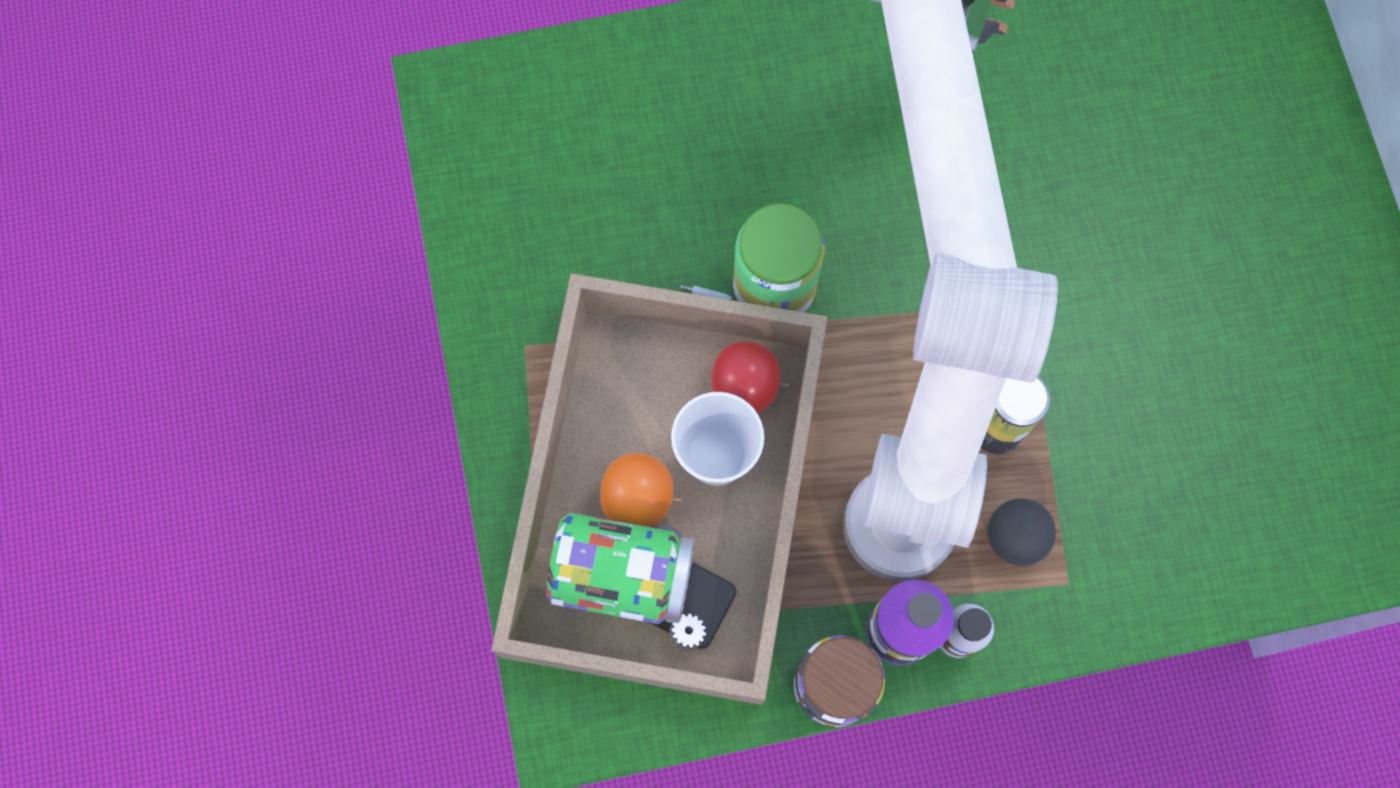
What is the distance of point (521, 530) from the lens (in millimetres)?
1447

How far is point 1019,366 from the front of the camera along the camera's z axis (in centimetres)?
113.9

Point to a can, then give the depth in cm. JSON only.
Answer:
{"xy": [1015, 415], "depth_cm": 141.5}

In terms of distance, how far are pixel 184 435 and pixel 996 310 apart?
5.280ft

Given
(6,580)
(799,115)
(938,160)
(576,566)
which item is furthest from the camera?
(6,580)

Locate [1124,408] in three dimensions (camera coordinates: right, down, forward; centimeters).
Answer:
(43.7, 1.5, 155.5)

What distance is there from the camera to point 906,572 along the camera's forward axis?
4.844 feet

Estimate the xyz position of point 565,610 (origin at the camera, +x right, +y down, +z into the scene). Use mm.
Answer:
(-133, 215, 1499)

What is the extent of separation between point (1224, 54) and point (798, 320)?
0.586 metres

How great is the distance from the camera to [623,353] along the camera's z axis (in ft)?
5.143

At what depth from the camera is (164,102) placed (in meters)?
2.506

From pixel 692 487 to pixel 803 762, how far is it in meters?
0.847

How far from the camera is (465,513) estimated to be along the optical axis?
2.327 meters

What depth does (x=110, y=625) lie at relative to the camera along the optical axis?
2.283 meters

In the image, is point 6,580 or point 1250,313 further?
point 6,580

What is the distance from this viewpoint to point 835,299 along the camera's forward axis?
1.586 metres

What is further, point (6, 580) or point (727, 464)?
point (6, 580)

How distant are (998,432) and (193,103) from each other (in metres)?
1.622
